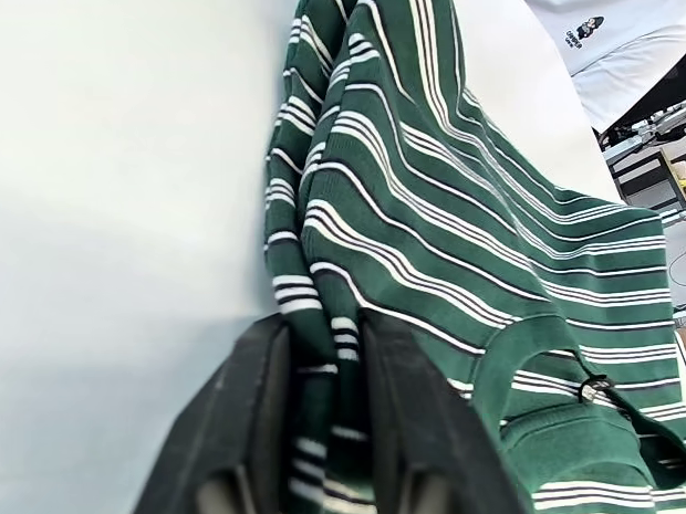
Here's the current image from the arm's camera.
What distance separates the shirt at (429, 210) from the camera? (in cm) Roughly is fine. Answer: That's 14 cm.
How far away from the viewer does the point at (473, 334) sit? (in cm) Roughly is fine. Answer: About 13 cm from the camera.
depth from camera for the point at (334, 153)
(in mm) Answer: That's 106 mm.
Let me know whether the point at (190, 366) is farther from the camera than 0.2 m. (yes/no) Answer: No
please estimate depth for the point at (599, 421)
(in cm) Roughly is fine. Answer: Approximately 14 cm.
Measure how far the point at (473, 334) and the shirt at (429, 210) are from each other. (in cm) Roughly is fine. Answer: approx 5 cm
